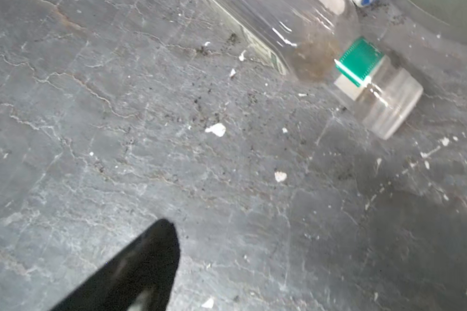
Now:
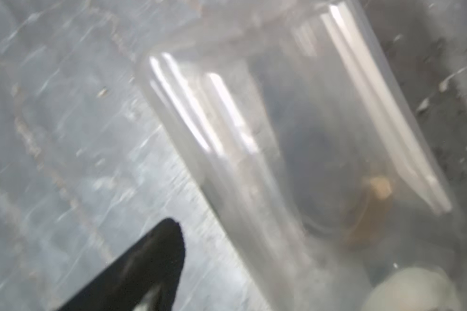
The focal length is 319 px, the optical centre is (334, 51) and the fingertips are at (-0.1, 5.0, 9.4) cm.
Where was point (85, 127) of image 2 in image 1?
out of view
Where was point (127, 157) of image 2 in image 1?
[30, 191]
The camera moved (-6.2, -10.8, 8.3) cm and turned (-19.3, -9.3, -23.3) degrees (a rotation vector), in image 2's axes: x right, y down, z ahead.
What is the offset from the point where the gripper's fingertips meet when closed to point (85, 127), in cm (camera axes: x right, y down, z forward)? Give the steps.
Match in image 1: out of view, so can't triangulate
Estimated depth: about 14.4 cm
Right of the camera: about -11.2 cm
Down from the camera: about 3.2 cm
From the fingertips = (right, down, depth) - fingertips = (-11.2, 3.2, 14.4) - (-0.1, 5.0, 9.4) = (-11.1, -1.8, 5.0) cm
Between the fingers? no
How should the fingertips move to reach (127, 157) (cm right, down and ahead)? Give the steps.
Match in image 1: (30, 191)
Lens distortion: small
Corrected for the turn = (30, 191) rotated by (19.3, 9.3, 23.3) degrees = (116, -31)
Parallax in y = -31 - 157 = -188 px
Pixels from centre = -31 - 51 = -82 px
Depth = (focal length * move down - pixels from centre * move ahead) / parallax = (319 * (-10.8) - (-82) * 8.3) / (-188) = (-3445.2 - (-680.6)) / (-188) = -2764.6 / (-188) = 14.7 cm
Right of the camera: about -9.5 cm
Down from the camera: about 4.6 cm
From the fingertips = (right, down, depth) - fingertips = (-9.5, 4.6, 14.7) - (-0.1, 5.0, 9.4) = (-9.4, -0.4, 5.3) cm
Between the fingers? no
